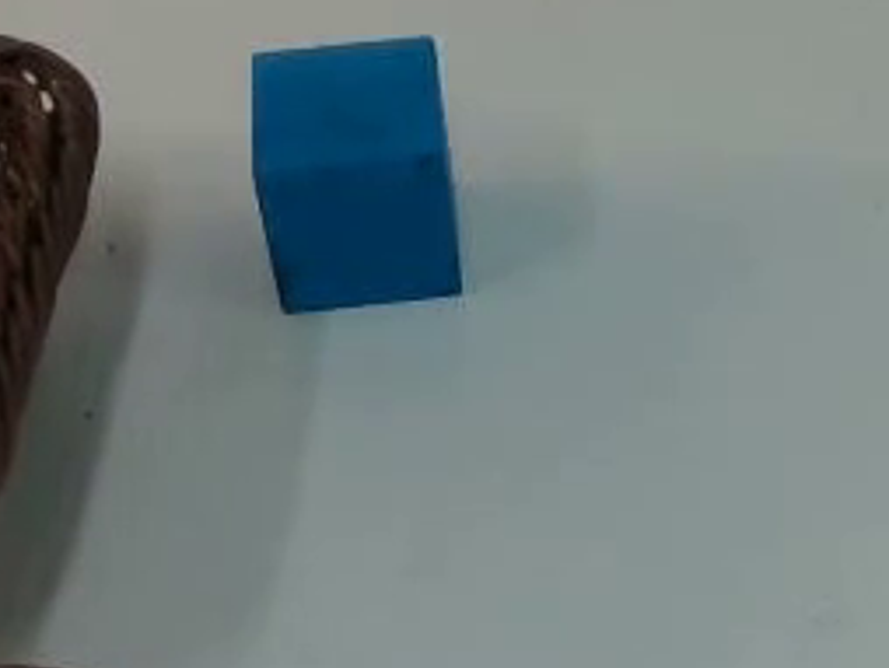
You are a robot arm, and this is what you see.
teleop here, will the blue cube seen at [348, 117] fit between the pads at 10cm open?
Yep
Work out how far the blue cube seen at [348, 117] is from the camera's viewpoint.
55cm
